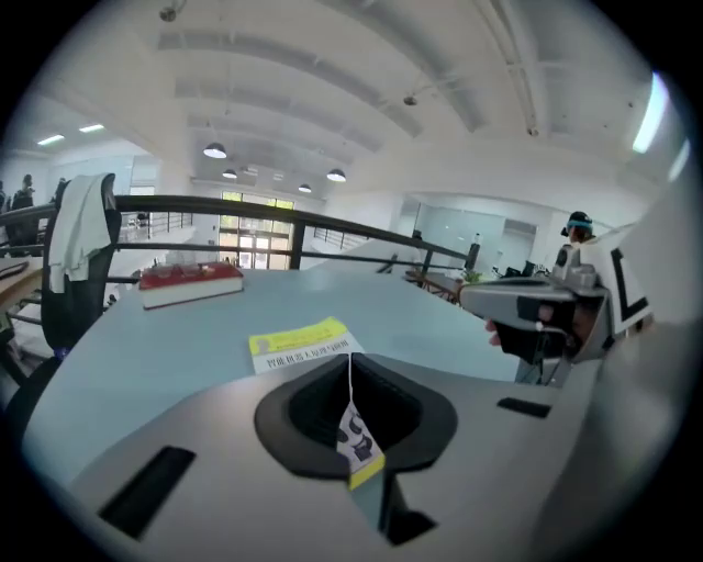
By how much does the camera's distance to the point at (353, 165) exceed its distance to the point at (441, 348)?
500.2 cm.
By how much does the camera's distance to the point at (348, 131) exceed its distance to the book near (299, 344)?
330.4 cm.
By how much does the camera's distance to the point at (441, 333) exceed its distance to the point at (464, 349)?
6.9 cm.
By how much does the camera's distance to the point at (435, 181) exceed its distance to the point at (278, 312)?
278.2 cm.
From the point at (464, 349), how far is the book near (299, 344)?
41.9 cm.
